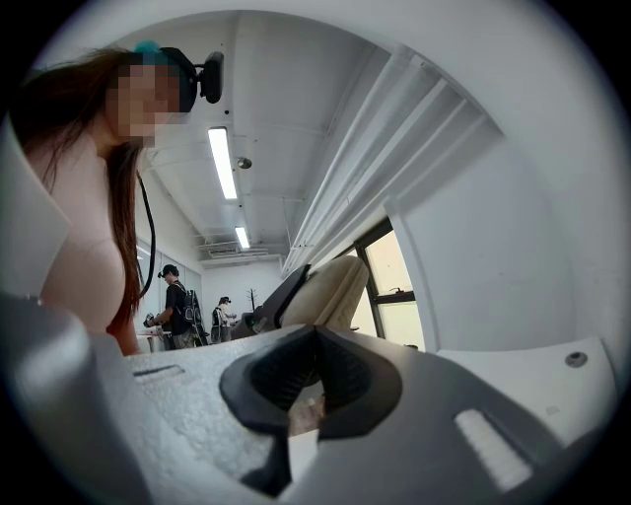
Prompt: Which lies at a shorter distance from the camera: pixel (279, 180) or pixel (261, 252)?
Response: pixel (279, 180)

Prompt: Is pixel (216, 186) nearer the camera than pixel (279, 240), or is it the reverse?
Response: pixel (216, 186)

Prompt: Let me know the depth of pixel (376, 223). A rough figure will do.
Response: 1.7 m

